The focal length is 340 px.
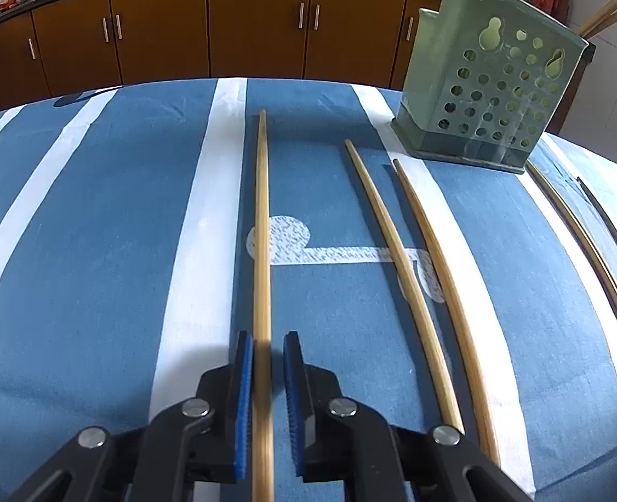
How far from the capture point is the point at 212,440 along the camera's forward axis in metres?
0.067

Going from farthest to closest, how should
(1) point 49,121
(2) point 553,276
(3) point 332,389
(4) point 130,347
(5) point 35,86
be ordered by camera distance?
(5) point 35,86 > (1) point 49,121 > (2) point 553,276 > (4) point 130,347 > (3) point 332,389

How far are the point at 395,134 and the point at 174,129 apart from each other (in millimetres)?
174

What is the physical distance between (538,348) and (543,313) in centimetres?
2.6

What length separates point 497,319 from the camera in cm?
15.3

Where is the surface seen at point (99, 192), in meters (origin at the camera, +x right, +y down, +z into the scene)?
(-0.126, -0.037, 0.174)

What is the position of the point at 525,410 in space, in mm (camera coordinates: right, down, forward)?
(105, 72, 121)

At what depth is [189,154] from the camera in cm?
20.6

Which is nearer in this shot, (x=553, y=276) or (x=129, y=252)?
(x=129, y=252)

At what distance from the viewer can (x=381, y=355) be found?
133mm

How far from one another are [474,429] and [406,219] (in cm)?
12.0

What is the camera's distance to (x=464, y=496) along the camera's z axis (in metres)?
0.049

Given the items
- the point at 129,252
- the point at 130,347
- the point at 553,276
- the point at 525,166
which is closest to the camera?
the point at 130,347

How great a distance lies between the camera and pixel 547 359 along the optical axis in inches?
5.50

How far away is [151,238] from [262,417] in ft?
0.341

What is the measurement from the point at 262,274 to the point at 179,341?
46 millimetres

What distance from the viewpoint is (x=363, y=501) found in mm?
49

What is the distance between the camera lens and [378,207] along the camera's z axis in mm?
188

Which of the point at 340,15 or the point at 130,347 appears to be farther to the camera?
the point at 340,15

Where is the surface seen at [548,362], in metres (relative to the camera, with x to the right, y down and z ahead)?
(0.130, 0.056, 0.138)

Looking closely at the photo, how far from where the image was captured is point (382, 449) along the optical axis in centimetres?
6.3

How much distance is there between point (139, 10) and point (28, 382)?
135.5 centimetres

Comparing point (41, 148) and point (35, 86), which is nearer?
point (41, 148)
